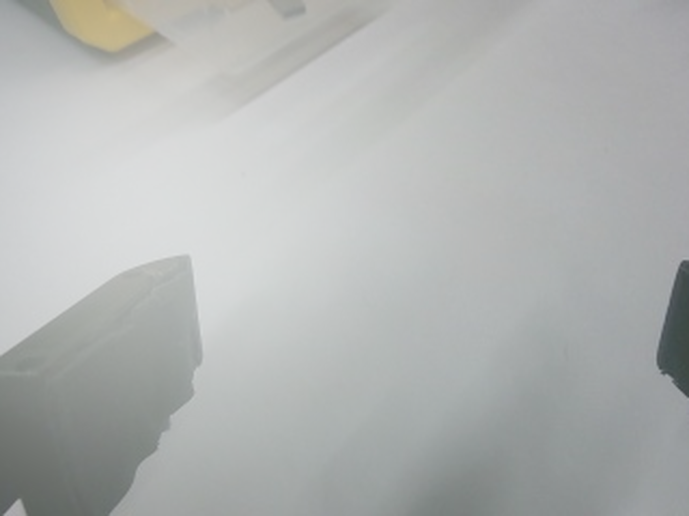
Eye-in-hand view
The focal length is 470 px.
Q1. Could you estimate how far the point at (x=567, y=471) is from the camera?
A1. About 131 mm.

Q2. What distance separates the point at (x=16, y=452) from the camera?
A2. 60 mm from the camera.

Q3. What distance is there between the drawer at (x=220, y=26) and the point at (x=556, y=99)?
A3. Estimated: 157 mm.

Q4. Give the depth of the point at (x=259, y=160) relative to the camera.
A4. Looks like 206 mm.

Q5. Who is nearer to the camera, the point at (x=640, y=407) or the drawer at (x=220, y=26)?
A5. That's the point at (x=640, y=407).

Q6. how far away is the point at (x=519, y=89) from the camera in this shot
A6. Around 225 mm.

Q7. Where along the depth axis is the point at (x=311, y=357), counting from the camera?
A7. The camera is 155 mm from the point at (x=311, y=357).

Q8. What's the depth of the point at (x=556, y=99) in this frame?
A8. Somewhere near 219 mm.

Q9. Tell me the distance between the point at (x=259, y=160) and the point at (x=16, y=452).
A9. roughly 161 mm

